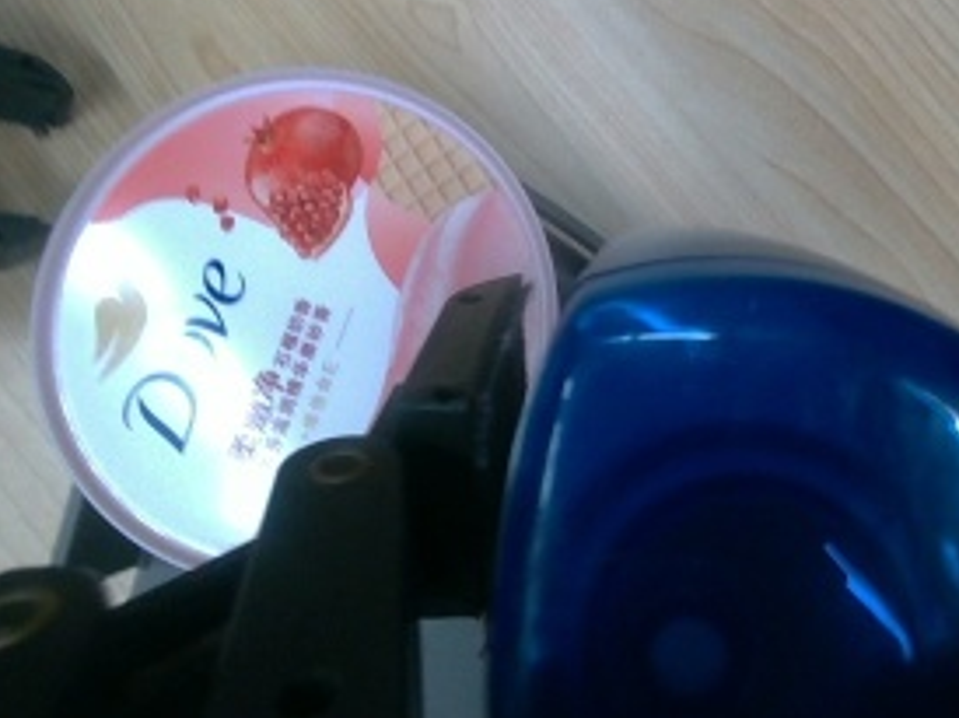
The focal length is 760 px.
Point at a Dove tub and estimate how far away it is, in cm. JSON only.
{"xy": [292, 309], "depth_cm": 13.9}
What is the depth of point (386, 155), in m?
0.144
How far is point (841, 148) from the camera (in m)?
0.222
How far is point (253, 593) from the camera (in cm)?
5.9
